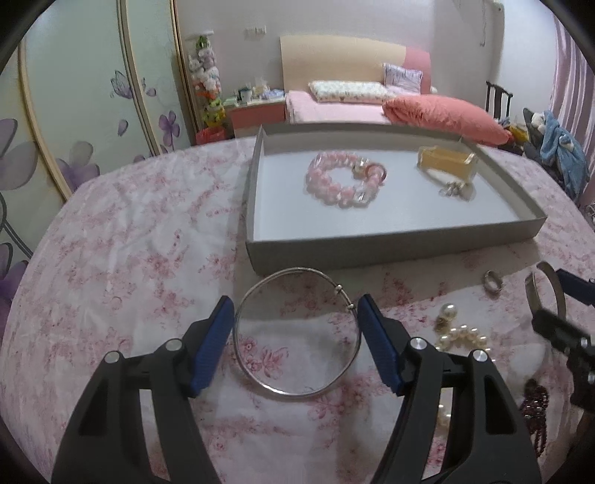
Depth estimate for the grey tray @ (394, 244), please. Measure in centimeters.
14.0 centimeters
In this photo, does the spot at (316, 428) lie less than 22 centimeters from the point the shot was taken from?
Yes
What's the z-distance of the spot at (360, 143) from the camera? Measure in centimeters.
28.3 centimeters
